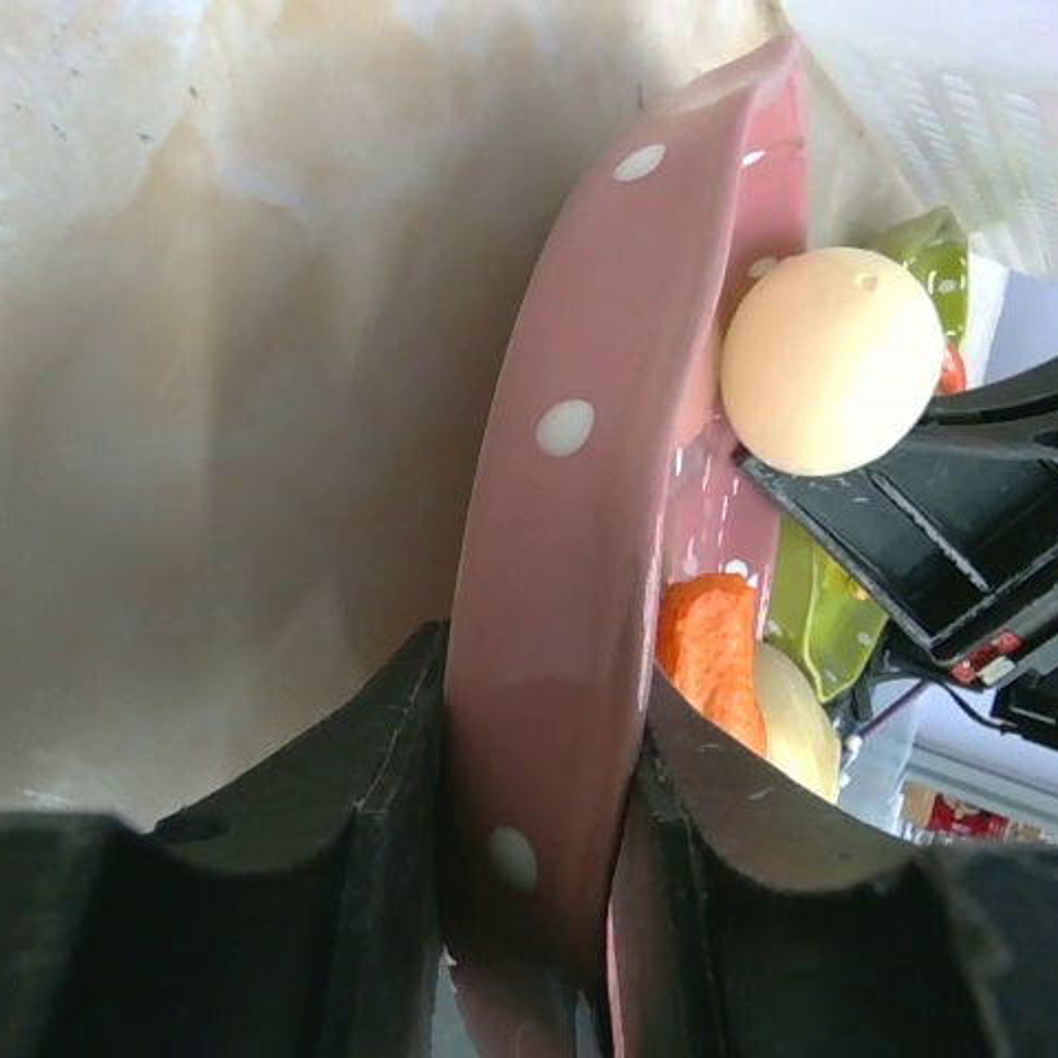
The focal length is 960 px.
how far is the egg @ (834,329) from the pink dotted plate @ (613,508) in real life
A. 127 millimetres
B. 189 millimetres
A. 127 millimetres
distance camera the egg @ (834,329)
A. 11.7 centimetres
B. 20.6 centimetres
B. 20.6 centimetres
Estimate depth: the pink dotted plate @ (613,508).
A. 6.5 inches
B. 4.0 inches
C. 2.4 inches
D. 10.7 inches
B. 4.0 inches
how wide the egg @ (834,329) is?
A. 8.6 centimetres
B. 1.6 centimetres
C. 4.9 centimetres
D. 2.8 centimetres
C. 4.9 centimetres
